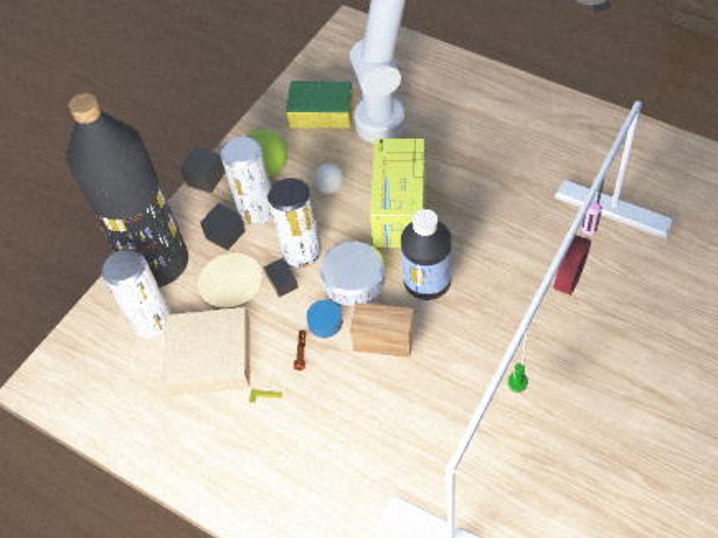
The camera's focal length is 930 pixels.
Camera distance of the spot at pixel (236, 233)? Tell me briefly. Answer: Depth: 4.2 ft.
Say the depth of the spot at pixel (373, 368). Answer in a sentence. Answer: The depth is 3.8 ft.
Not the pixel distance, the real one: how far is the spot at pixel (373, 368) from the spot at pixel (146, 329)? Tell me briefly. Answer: About 1.0 ft apart.
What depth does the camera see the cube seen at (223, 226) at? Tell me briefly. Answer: Depth: 4.1 ft.
